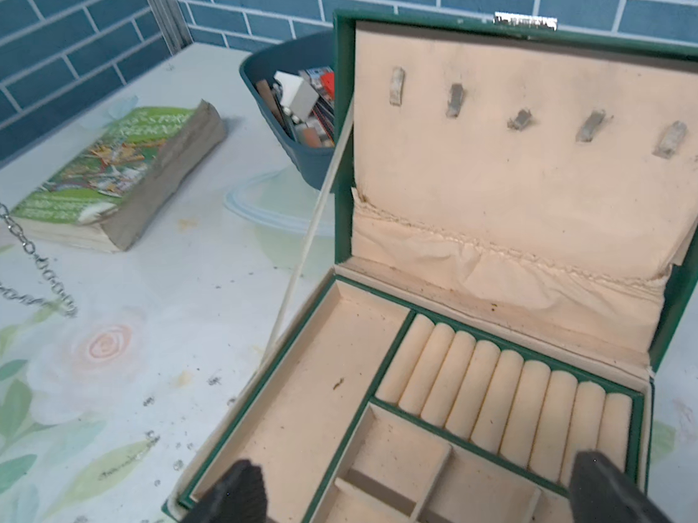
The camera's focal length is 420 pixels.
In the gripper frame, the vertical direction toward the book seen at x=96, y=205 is down.
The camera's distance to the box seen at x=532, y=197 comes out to 27.1 centimeters.
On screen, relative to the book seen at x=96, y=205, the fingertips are lower.
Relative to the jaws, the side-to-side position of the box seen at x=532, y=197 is 7.9 centimeters right.
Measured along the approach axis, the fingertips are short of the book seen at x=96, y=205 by 30.7 centimeters.
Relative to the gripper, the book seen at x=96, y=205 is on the left.
